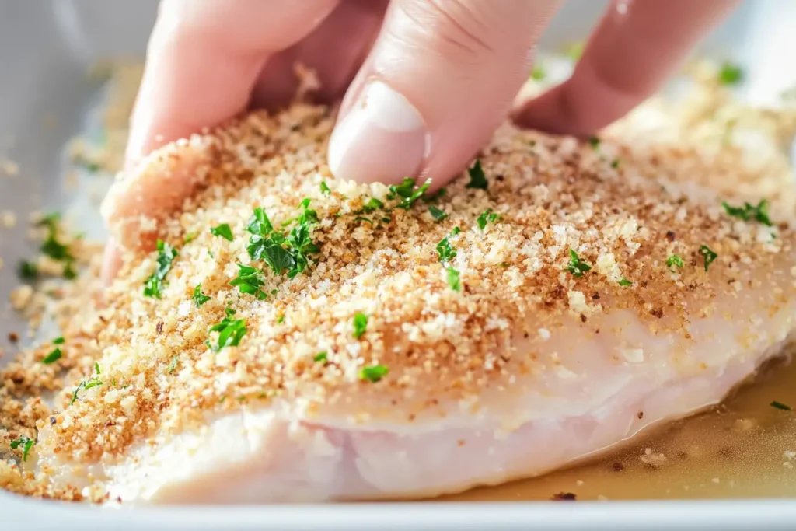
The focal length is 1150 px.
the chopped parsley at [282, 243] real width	10 millimetres
